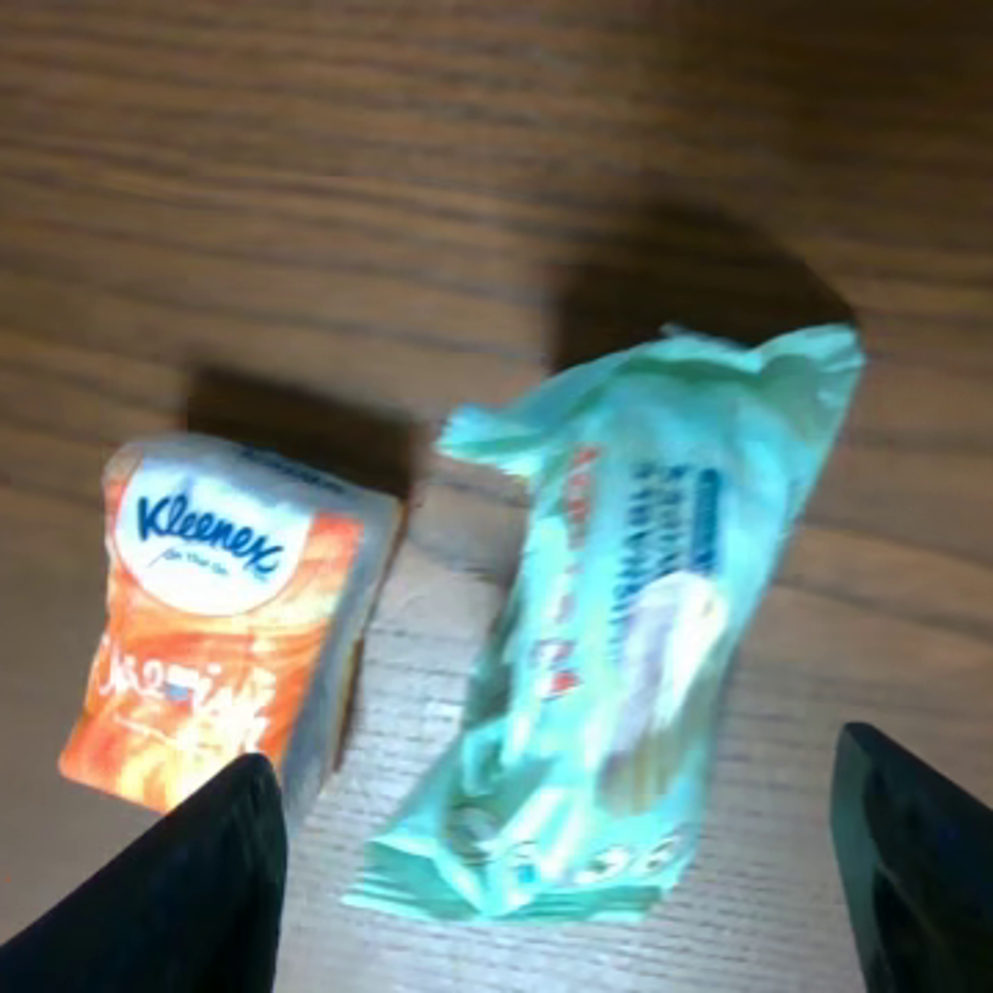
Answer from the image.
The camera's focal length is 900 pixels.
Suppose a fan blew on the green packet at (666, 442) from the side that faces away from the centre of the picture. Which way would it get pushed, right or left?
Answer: Left
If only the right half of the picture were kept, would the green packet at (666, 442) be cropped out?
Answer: No
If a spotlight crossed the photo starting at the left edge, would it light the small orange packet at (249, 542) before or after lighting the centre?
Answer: Before
